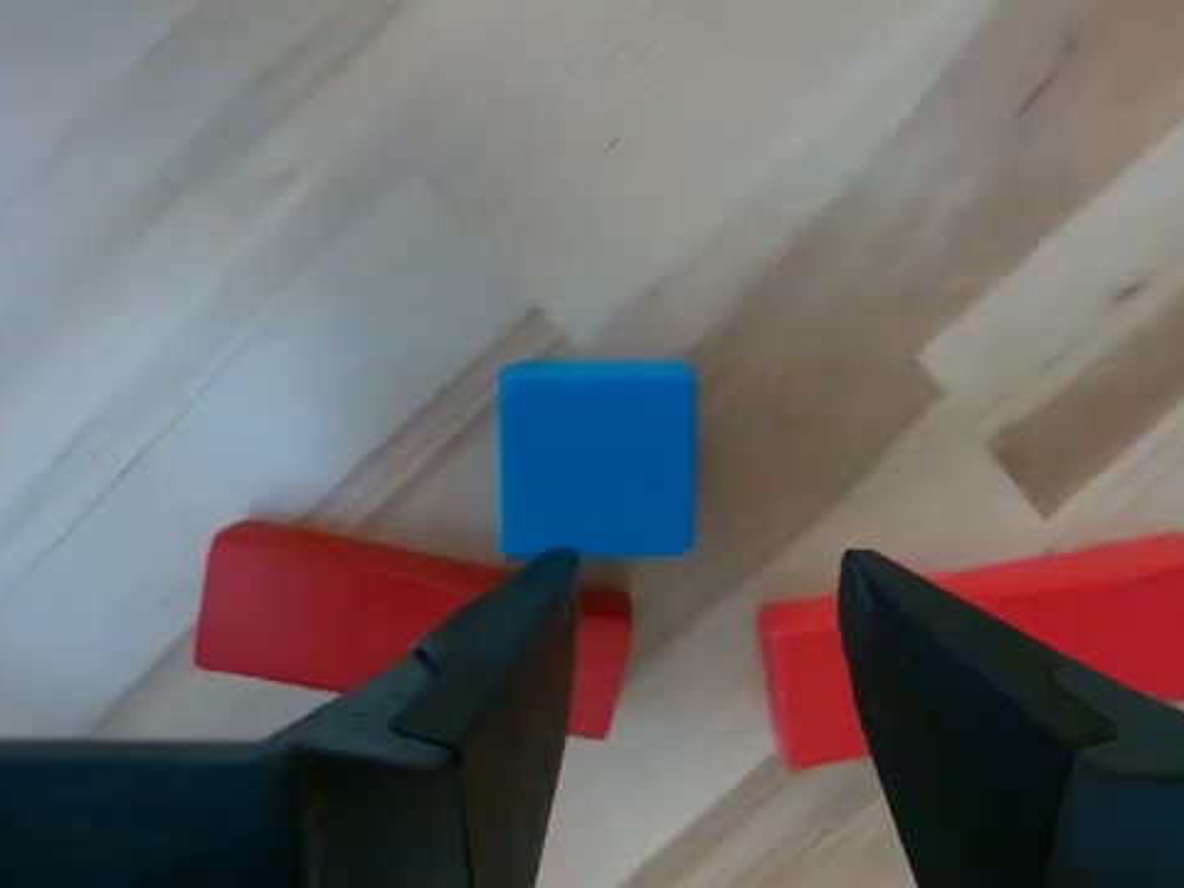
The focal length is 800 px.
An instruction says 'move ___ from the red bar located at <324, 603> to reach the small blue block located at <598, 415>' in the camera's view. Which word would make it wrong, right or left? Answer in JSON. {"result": "left"}
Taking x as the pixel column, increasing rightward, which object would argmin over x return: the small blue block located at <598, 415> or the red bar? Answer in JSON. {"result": "the red bar"}
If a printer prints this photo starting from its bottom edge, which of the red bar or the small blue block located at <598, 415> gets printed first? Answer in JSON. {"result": "the red bar"}
